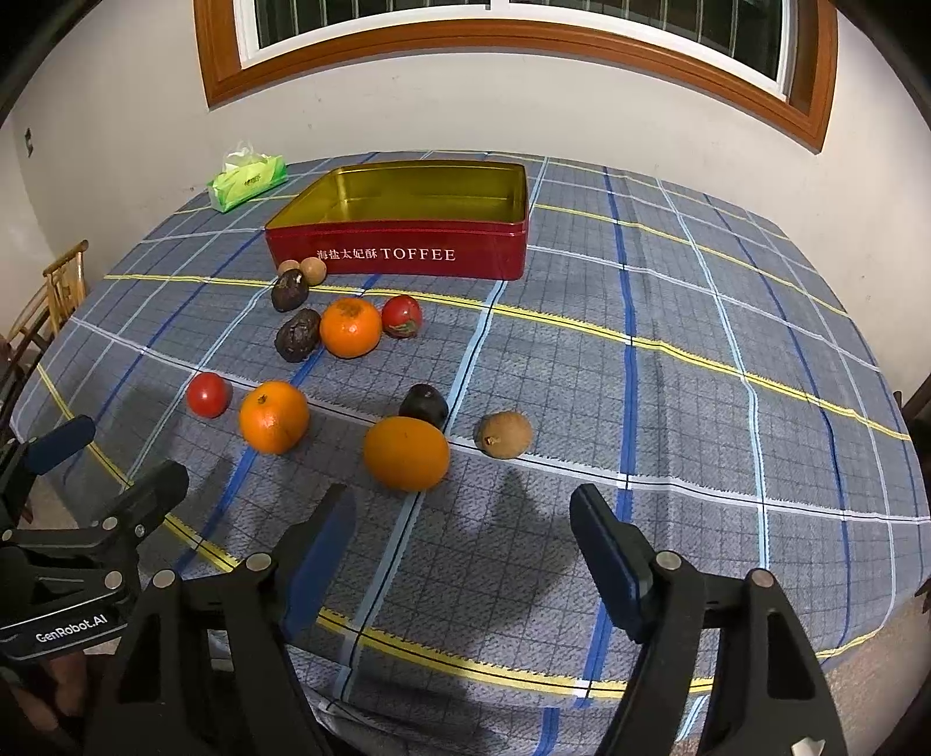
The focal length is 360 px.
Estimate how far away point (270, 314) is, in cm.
26.2
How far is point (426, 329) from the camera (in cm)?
24.6
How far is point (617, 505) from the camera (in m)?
0.169
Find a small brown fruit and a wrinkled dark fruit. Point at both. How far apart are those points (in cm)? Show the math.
Small brown fruit: at (505, 434), depth ≈ 17.2 cm
Wrinkled dark fruit: at (298, 337), depth ≈ 21.0 cm
Difference in the image plane ≈ 13.8 cm
Depth difference = 21.0 − 17.2 = 3.8 cm
Distance = √(difference in the image plane² + depth difference²) = √(13.8² + 3.8²) = 14.3 cm
